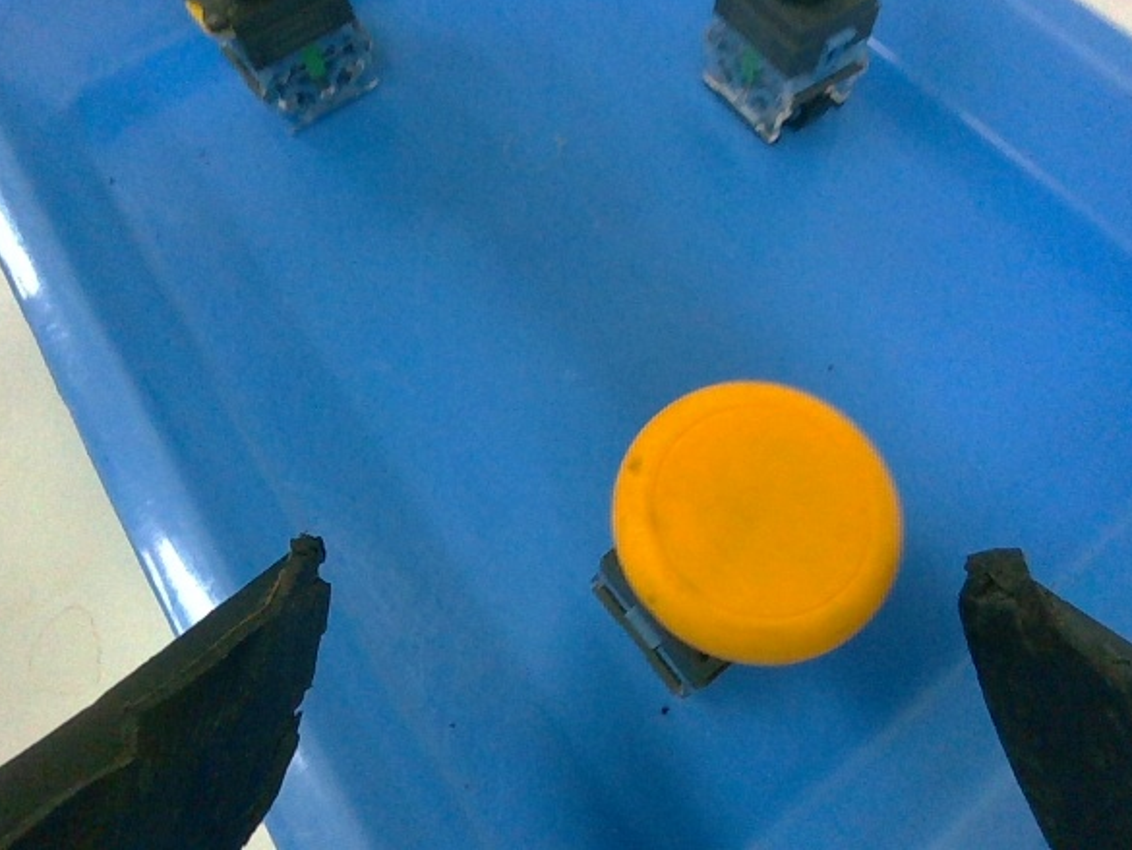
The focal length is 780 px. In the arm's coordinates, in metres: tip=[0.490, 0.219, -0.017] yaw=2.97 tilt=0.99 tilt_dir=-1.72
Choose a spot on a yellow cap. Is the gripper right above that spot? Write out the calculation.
Yellow cap: pixel (755, 523)
Where the gripper would land: (634, 579)
Offset right in the picture ≈ 0.015 m
Offset up in the picture ≈ 0.006 m
Picture right, in the arm's axes = (cos(yaw), sin(yaw)) = (cos(2.97), sin(2.97)) = (-0.985, 0.171)
Picture up, in the arm's axes = (-sin(yaw), cos(yaw)) = (-0.171, -0.985)
Move = offset right · picture right + offset up · picture up = 0.015 · (-0.985, 0.171) + 0.006 · (-0.171, -0.985) = (-0.016, -0.003) m
Target = tip + move = (0.490, 0.219) + (-0.016, -0.003) = (0.474, 0.216) m
Length of the move = √((-0.016)² + (-0.003)²) = 0.016 m
Lined up (within 0.02 m)? 0.016 < 0.02, so yes
